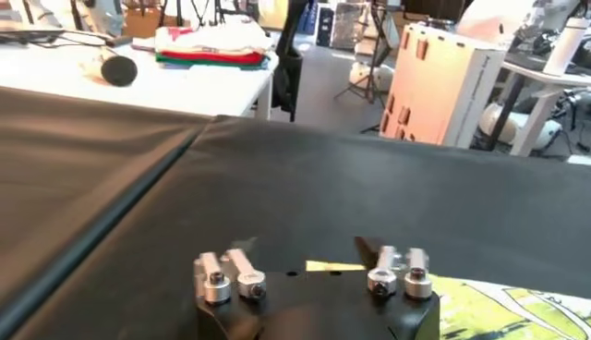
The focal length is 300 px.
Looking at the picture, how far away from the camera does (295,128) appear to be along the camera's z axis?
1.611 feet

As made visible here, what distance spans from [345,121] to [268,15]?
5.65m

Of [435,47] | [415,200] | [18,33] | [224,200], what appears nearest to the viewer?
[224,200]

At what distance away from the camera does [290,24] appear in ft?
4.93

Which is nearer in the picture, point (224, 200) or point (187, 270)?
point (187, 270)

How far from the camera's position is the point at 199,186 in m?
0.34

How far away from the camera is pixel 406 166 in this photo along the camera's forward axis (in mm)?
424

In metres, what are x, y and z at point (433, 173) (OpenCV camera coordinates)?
(0.190, 0.003, 0.417)

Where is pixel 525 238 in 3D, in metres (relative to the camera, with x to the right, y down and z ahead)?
(0.244, 0.072, 0.319)

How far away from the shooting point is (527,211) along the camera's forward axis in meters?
0.36

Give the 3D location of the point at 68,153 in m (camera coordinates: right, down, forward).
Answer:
(-0.278, -0.021, 0.368)

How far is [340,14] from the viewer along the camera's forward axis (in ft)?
18.90

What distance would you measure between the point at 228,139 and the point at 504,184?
0.39m

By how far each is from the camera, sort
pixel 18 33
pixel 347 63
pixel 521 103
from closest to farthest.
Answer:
1. pixel 18 33
2. pixel 521 103
3. pixel 347 63

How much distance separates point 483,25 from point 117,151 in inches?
102.74

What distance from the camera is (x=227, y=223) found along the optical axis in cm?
29.2

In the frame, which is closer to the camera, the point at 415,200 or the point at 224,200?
the point at 224,200

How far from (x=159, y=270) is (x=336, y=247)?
0.497 ft

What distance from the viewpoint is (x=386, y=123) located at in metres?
1.75

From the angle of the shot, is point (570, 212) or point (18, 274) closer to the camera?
point (18, 274)

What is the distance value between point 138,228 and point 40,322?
0.309ft

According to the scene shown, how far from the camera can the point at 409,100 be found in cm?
144.6

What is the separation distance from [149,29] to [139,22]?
103 mm
